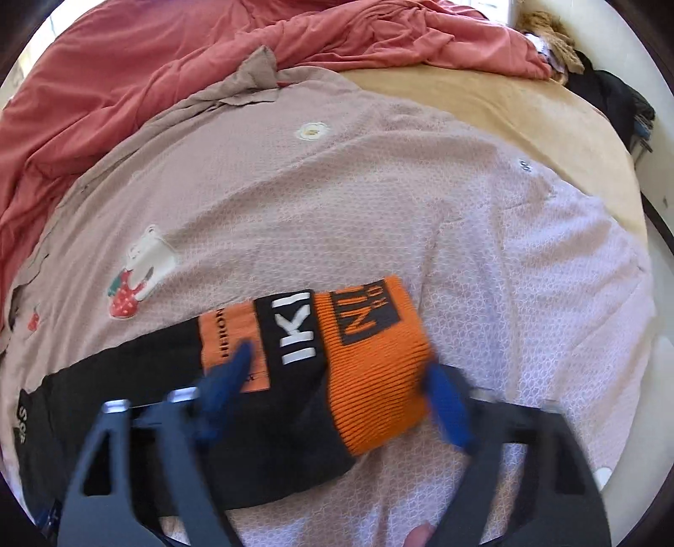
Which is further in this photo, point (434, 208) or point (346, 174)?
point (346, 174)

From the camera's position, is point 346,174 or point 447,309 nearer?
point 447,309

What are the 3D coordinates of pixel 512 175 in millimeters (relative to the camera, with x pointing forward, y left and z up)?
(167, -150, 85)

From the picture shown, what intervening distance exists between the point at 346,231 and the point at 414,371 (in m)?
0.10

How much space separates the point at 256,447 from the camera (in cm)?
10.7

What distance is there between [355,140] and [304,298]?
0.15 m

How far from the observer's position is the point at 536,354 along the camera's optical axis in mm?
109

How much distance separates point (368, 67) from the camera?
13.39 inches

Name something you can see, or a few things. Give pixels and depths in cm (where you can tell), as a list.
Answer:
- bed [484, 109]: 24.8 cm
- rumpled coral-red duvet [126, 71]

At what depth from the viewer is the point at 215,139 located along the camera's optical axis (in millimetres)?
266

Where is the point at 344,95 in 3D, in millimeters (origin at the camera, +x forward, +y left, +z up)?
(280, -12, 240)

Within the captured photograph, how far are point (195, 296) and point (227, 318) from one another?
36 mm

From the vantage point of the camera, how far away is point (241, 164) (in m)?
0.22

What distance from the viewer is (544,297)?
0.404 ft

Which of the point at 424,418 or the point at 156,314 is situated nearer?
the point at 424,418

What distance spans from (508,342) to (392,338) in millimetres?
72

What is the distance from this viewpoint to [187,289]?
16.1cm

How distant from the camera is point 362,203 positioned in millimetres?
176
